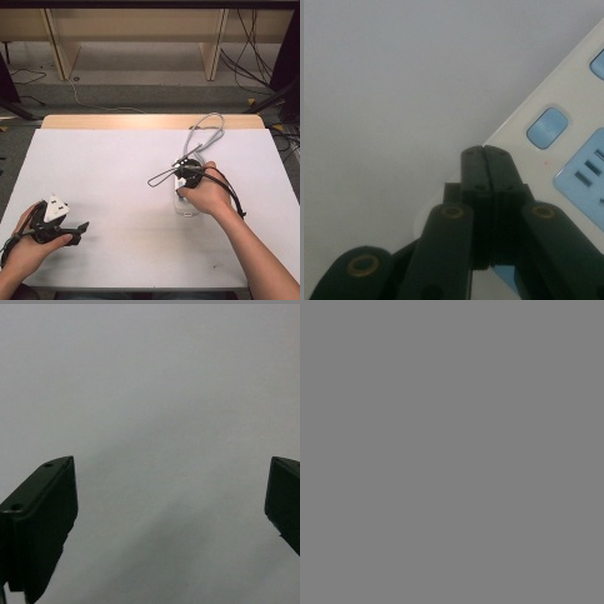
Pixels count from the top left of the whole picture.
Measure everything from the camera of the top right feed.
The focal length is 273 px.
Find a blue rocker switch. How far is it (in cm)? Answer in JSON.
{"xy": [547, 125], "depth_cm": 11.9}
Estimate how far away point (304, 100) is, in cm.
15.6
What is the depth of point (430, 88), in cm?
15.4
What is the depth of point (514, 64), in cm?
15.4
